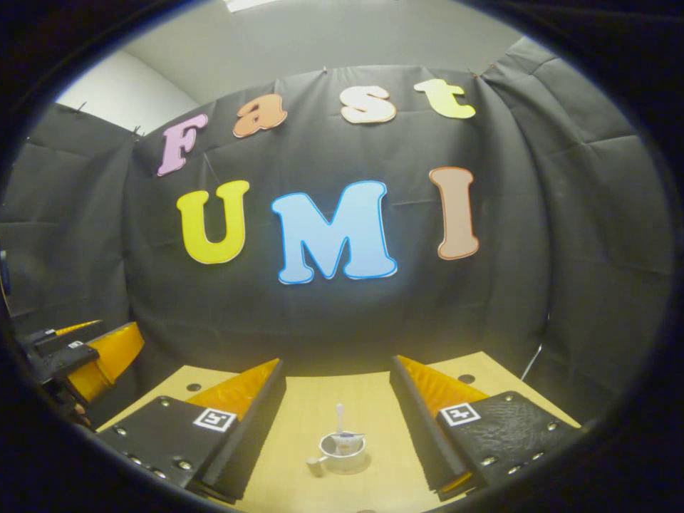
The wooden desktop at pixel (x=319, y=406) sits 19.3 inches from the camera.
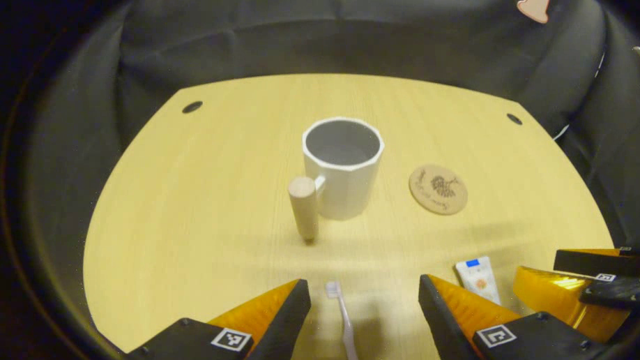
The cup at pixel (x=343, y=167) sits 8.6 inches from the camera.
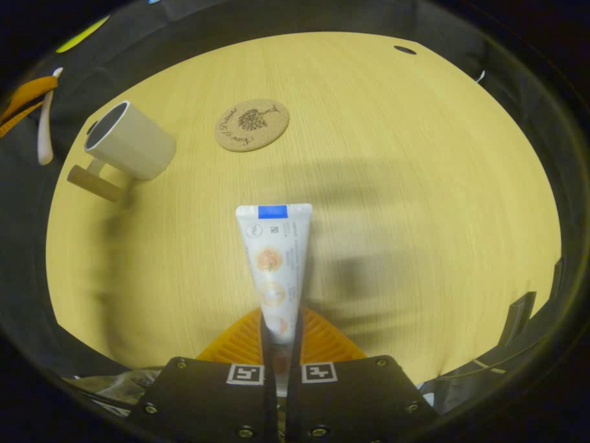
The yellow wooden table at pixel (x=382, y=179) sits 7.4 inches from the camera.
